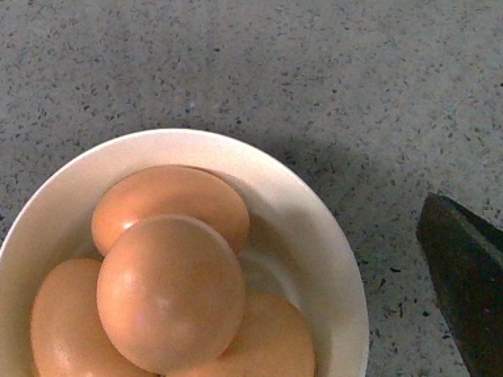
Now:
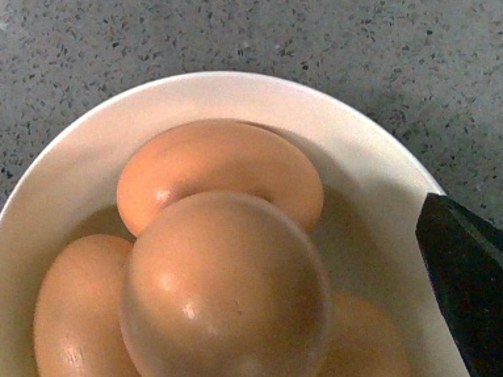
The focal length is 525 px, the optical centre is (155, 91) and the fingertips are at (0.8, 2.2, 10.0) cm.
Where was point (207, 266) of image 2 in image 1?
[156, 263]
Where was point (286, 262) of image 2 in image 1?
[212, 259]
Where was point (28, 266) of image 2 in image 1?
[24, 287]
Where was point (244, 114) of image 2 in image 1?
[189, 161]
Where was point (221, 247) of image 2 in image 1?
[166, 250]
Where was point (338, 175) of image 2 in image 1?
[261, 206]
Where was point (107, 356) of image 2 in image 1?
[87, 345]
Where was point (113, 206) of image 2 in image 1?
[89, 236]
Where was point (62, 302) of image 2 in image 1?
[52, 310]
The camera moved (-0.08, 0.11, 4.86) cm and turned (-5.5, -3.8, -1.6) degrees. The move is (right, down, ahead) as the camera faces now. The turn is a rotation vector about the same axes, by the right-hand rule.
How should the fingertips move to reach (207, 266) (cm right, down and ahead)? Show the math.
In image 1: (156, 263)
Lens distortion: small
Without the rotation = (156, 263) rotated by (5.5, 3.8, 1.6) degrees = (186, 209)
Parallax in y = 209 - 266 = -57 px
Pixels from centre = 209 - 91 = 118 px
Depth = (focal length * move down - pixels from centre * move ahead) / parallax = (525 * 0.11 - 118 * 4.86) / (-57) = (57.75 - 573.48) / (-57) = -515.73 / (-57) = 9.0 cm
Right of the camera = (x - centre x) * depth / focal length = (207 - 155) * 9.0 / 525 = 0.9 cm
Down from the camera = (y - centre y) * depth / focal length = (266 - 91) * 9.0 / 525 = 3.0 cm
From the fingertips = (right, down, depth) - fingertips = (0.9, 3.0, 9.0) - (0.8, 2.2, 10.0) = (0.1, 0.8, -1.0) cm
Between the fingers? yes
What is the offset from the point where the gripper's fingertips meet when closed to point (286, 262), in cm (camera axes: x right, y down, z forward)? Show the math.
In image 1: (212, 259)
Lens distortion: small
Without the rotation = (212, 259) rotated by (5.5, 3.8, 1.6) degrees = (242, 208)
Parallax in y = 208 - 262 = -54 px
Pixels from centre = 208 - 91 = 117 px
Depth = (focal length * move down - pixels from centre * move ahead) / parallax = (525 * 0.11 - 117 * 4.86) / (-54) = (57.75 - 568.62) / (-54) = -510.87 / (-54) = 9.5 cm
Right of the camera = (x - centre x) * depth / focal length = (286 - 155) * 9.5 / 525 = 2.4 cm
Down from the camera = (y - centre y) * depth / focal length = (262 - 91) * 9.5 / 525 = 3.1 cm
From the fingertips = (right, down, depth) - fingertips = (2.4, 3.1, 9.5) - (0.8, 2.2, 10.0) = (1.6, 0.9, -0.5) cm
Between the fingers? yes
